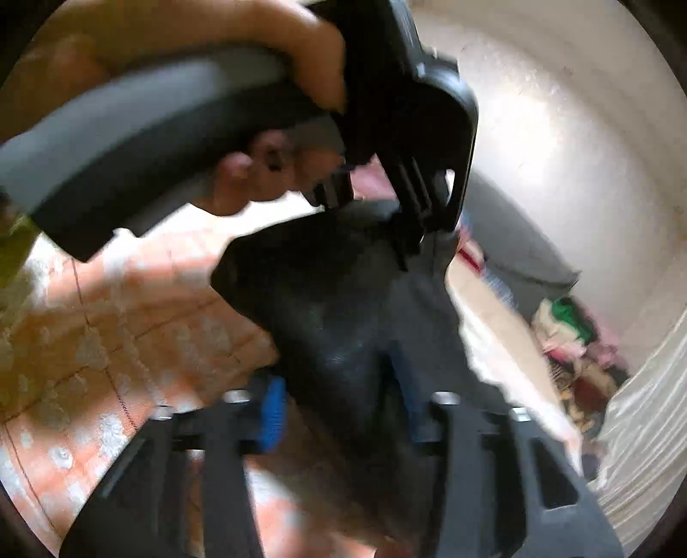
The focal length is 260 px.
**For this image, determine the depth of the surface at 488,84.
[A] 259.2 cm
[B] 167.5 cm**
B

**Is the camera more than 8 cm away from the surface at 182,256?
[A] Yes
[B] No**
A

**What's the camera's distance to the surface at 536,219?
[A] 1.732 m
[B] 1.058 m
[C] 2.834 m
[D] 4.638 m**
A

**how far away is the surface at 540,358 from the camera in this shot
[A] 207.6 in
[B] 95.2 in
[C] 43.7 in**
C

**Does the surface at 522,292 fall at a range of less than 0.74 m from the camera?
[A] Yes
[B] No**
B

